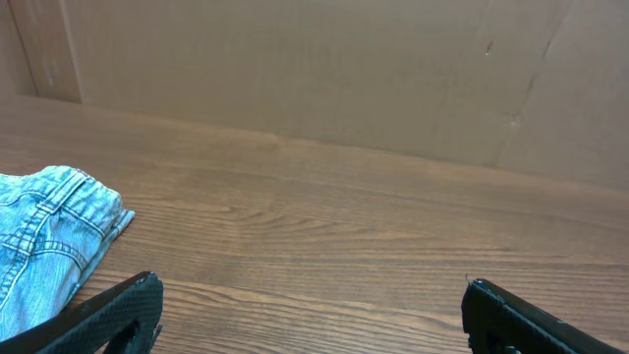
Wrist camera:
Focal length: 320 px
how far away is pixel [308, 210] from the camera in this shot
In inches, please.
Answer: 16 inches.
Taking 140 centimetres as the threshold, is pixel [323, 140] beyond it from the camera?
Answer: No.
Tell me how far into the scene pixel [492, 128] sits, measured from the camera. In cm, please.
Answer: 61 centimetres.
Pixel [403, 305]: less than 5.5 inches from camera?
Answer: No.
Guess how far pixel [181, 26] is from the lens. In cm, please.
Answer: 53 centimetres.
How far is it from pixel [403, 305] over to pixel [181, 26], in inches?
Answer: 21 inches.
